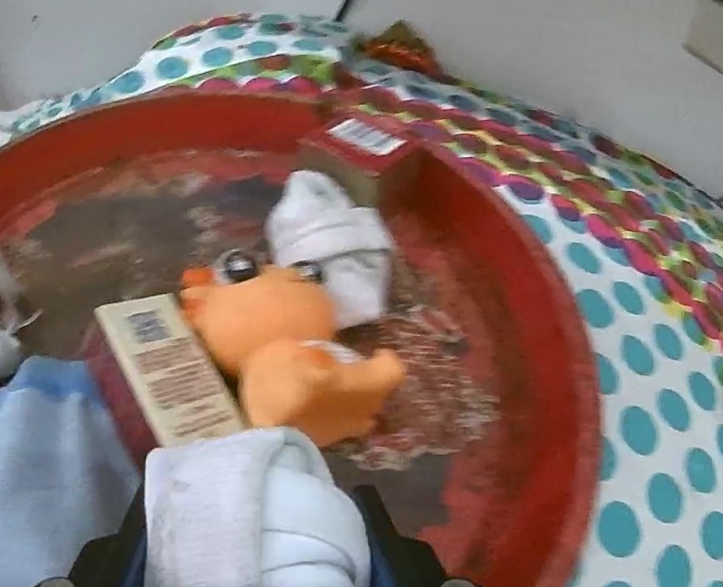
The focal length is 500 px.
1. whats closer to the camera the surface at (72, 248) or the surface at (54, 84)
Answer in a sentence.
That would be the surface at (72, 248).
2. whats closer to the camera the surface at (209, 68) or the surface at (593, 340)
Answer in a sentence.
That would be the surface at (593, 340).
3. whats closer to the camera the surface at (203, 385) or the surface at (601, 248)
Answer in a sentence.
That would be the surface at (203, 385).
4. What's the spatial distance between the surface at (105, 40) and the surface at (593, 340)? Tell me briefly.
~0.615 m
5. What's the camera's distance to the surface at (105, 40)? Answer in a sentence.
The surface at (105, 40) sits about 0.512 m away.
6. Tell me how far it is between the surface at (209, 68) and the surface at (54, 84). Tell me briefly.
About 0.438 m apart.
